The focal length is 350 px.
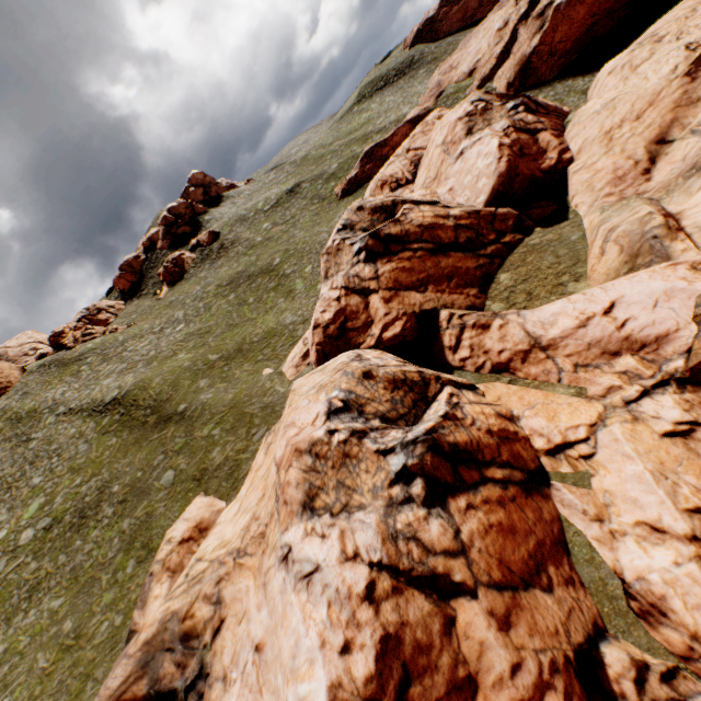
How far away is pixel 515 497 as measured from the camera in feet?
40.3

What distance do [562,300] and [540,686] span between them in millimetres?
15167

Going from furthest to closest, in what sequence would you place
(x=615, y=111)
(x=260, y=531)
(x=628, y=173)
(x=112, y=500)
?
(x=112, y=500), (x=615, y=111), (x=628, y=173), (x=260, y=531)

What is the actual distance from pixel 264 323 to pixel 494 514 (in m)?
27.6

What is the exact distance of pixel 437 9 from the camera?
6888cm

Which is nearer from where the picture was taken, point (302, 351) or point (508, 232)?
point (508, 232)

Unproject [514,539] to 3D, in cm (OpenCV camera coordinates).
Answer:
(521, 601, 1116)

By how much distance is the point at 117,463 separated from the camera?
29031mm

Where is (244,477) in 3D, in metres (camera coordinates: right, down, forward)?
(-6.71, 8.03, 22.25)

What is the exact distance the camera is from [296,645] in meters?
9.38

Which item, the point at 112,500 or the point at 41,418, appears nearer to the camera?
the point at 112,500

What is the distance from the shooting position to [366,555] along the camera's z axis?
1045 cm

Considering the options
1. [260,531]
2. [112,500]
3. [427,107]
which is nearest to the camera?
[260,531]

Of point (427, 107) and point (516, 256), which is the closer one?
point (516, 256)

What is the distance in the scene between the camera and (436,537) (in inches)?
411

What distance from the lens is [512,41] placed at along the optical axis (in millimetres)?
42438

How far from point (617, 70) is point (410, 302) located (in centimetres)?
2517

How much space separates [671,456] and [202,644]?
18827 millimetres

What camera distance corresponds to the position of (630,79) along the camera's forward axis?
2486 centimetres

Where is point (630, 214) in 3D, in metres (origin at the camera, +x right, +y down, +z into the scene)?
(13.97, -6.81, 17.50)

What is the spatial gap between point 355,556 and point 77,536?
85.1 feet

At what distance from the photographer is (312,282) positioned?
35438 millimetres

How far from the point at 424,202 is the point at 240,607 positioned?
85.7ft
